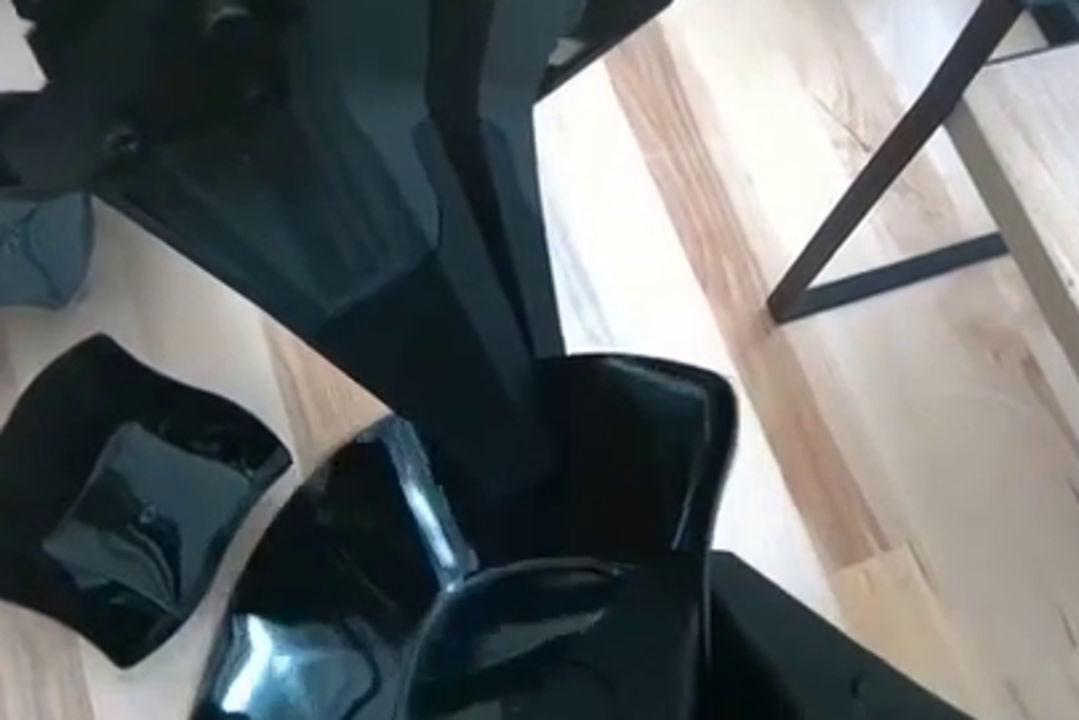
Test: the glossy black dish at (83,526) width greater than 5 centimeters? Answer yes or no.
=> yes
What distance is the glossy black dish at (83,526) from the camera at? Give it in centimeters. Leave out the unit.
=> 29.1
